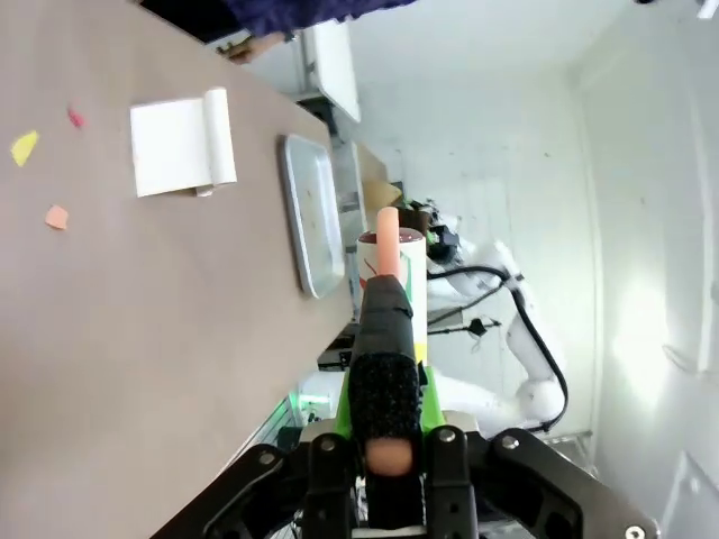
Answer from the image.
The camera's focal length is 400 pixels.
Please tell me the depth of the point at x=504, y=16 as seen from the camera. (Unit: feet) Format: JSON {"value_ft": 8.1}
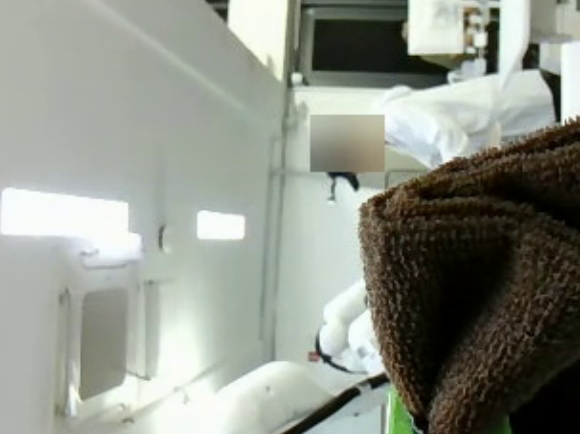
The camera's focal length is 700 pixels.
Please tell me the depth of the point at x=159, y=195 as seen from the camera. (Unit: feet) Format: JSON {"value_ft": 12.6}
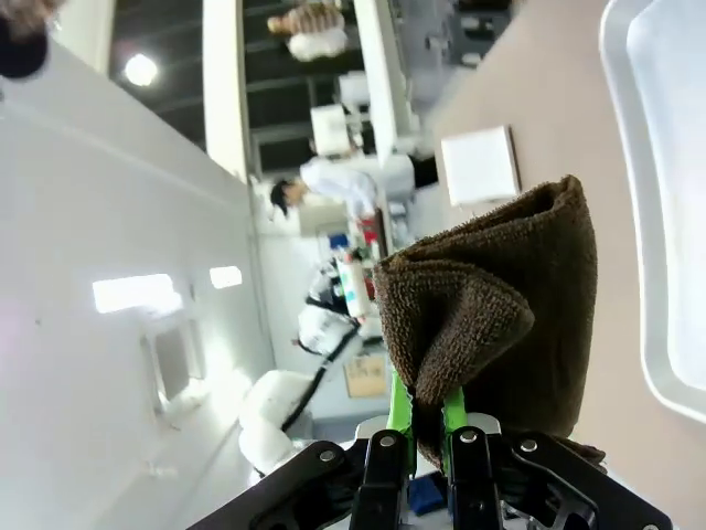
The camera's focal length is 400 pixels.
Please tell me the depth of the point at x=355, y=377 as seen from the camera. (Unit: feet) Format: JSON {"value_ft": 10.6}
